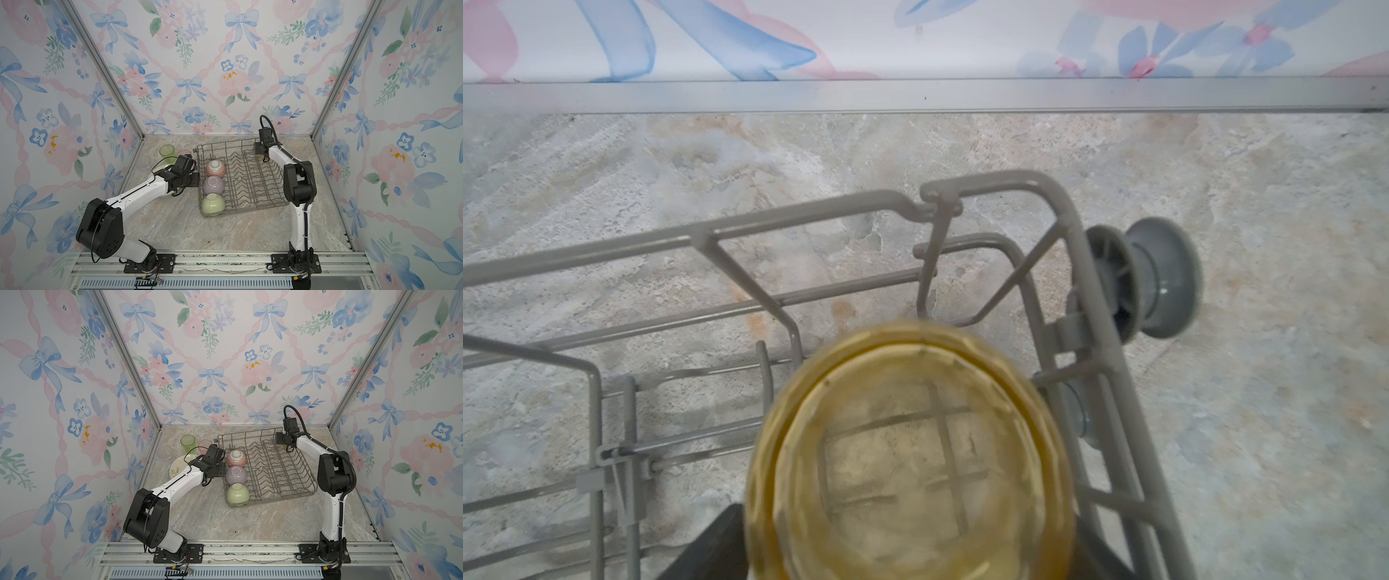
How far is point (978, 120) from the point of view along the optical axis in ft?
0.709

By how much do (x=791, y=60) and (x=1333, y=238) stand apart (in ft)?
0.988

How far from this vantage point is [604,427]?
15.5 cm

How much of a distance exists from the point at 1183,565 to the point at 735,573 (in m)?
0.086

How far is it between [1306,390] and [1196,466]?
6.5 centimetres

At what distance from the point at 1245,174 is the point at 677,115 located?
301 mm

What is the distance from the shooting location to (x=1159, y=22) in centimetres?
23.0

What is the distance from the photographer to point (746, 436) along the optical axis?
0.160 metres

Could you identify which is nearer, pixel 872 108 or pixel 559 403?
pixel 559 403

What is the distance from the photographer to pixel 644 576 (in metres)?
0.142

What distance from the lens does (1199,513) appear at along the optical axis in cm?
17.3

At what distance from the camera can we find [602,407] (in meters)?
0.157

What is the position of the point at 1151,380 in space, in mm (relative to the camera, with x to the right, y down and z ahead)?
(102, 39, 187)

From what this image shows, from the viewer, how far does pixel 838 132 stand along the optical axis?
0.207 meters

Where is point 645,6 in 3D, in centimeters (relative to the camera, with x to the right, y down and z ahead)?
(-14.1, -13.2, 19.1)

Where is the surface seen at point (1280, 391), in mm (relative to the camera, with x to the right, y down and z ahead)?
(161, 44, 192)

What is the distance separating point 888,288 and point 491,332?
0.178 m

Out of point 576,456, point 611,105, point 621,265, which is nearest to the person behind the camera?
point 576,456

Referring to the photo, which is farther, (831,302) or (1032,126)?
(1032,126)

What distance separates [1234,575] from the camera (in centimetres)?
16.7

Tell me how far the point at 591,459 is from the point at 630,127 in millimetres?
153

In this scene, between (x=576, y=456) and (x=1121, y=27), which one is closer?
(x=576, y=456)

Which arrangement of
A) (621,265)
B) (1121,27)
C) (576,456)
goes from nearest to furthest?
1. (576,456)
2. (621,265)
3. (1121,27)
